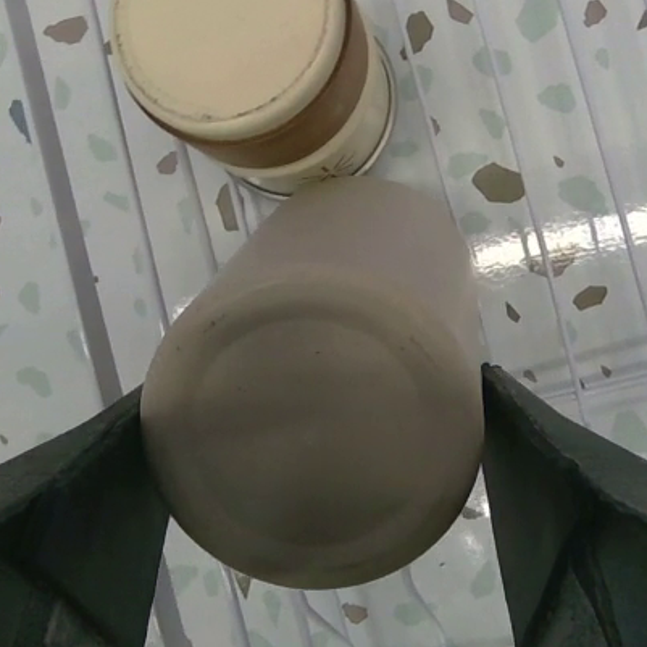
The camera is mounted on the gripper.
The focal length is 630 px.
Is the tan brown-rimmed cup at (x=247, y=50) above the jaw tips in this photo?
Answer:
Yes.
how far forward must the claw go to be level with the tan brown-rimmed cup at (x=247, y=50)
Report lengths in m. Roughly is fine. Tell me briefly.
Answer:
Looks like 0.07 m.
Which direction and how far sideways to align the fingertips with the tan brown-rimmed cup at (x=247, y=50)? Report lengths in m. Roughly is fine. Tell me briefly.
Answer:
0.02 m left, approximately.
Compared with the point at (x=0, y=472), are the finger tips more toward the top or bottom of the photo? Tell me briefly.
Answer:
The finger tips are nearer the top of the photo than the point at (x=0, y=472).
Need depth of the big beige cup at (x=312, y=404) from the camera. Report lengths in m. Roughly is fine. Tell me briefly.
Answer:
The camera is 0.11 m from the big beige cup at (x=312, y=404).
